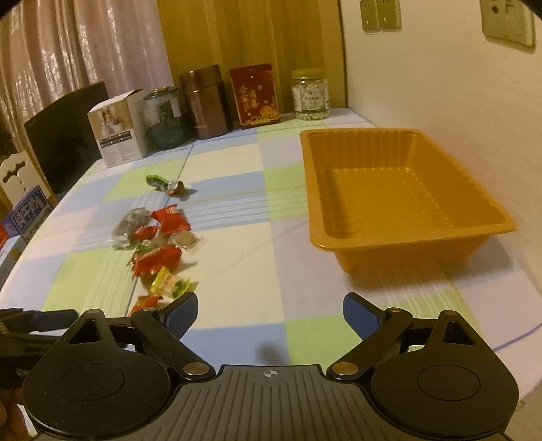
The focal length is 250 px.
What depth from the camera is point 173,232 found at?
12.73 inches

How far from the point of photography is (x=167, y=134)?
59.4 cm

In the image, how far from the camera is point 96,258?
1.043ft

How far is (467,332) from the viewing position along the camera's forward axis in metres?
0.063

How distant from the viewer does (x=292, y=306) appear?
8.79 inches

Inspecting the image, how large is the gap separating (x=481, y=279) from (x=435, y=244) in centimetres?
10.3

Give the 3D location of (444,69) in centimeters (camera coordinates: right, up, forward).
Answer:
(26.5, 25.0, 25.0)

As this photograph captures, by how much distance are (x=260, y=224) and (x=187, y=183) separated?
8.14 inches

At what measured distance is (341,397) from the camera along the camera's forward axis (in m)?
0.047

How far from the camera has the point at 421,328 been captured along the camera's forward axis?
74mm

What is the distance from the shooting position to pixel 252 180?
41.2 cm

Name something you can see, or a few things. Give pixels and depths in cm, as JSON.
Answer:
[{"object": "wall", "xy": [457, 85], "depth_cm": 23.9}, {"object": "orange tray", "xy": [474, 217], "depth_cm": 21.7}]

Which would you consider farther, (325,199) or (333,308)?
(325,199)

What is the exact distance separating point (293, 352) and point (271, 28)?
74.0cm

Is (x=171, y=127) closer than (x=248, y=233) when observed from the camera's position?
No

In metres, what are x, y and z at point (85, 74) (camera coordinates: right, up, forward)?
(-1.181, 1.031, 1.058)

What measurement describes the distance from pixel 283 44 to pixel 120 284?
0.692 meters

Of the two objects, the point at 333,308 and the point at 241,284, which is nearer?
the point at 333,308
